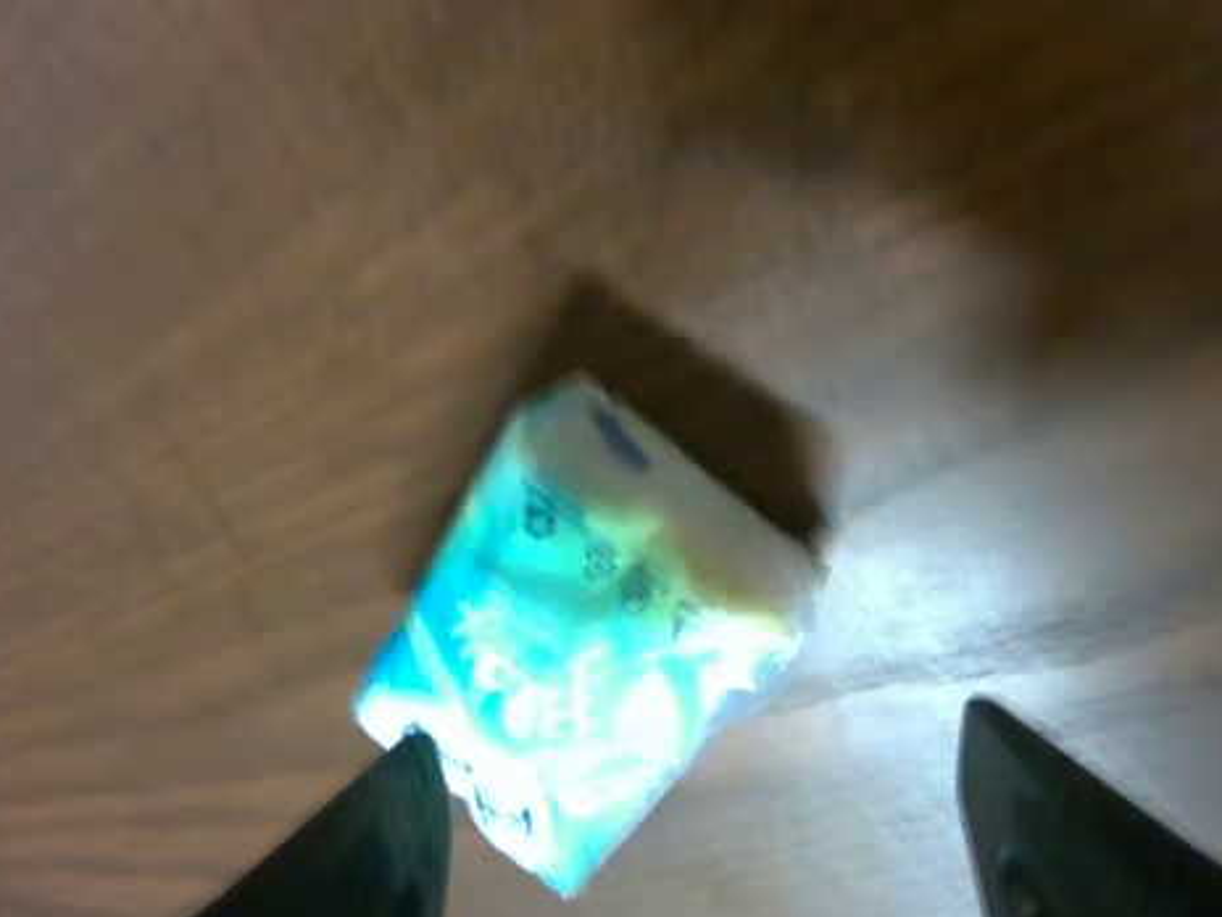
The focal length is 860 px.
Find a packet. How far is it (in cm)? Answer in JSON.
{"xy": [593, 633], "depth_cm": 11.9}
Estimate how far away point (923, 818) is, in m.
0.16
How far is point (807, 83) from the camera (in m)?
0.11
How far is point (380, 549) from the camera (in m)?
0.17
